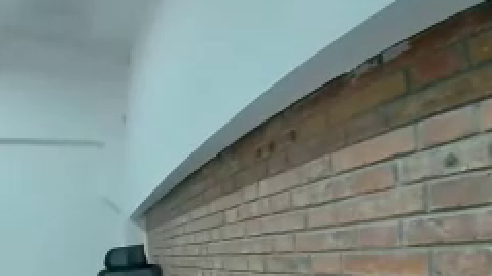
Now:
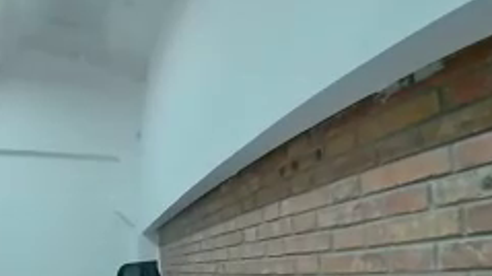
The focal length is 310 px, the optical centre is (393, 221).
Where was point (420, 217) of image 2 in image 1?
[388, 195]
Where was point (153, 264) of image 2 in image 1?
[140, 248]
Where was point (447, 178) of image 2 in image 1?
[412, 156]
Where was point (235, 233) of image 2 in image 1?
[217, 215]
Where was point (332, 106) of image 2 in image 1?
[303, 87]
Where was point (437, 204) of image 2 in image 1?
[403, 182]
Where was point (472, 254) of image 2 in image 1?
[435, 230]
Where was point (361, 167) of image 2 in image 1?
[332, 147]
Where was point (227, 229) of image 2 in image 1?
[209, 211]
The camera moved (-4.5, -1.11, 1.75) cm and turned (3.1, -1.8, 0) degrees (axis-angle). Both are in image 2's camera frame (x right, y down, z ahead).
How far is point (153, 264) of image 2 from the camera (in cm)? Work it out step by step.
Match in image 1: (140, 248)
Lens distortion: too large to triangulate
Depth ≈ 191.8 cm
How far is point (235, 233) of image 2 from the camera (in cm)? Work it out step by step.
Match in image 1: (217, 215)
Lens distortion: too large to triangulate
Depth ≈ 116.3 cm
